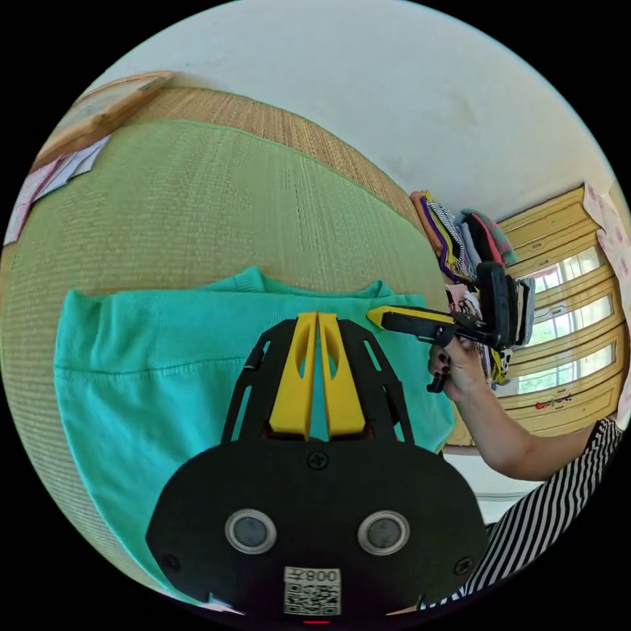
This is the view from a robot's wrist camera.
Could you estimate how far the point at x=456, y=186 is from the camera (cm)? Depth: 103.9 centimetres.
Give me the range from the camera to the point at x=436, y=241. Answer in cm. I'd say 105.9 centimetres.
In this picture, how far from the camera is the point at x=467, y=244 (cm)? I'd estimate 127.8 centimetres.
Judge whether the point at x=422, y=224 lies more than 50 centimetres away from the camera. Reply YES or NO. YES
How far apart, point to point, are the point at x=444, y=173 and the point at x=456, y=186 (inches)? I get 8.8 inches.
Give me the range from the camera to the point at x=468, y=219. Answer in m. Maybe 1.288 metres.
